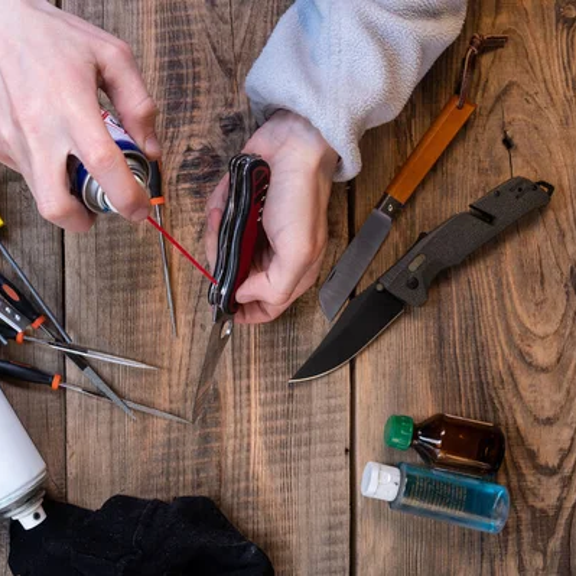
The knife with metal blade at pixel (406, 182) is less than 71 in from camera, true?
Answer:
yes
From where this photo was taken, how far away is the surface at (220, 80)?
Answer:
Looks like 34.3 in.
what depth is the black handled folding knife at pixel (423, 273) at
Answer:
The depth is 33.4 in.
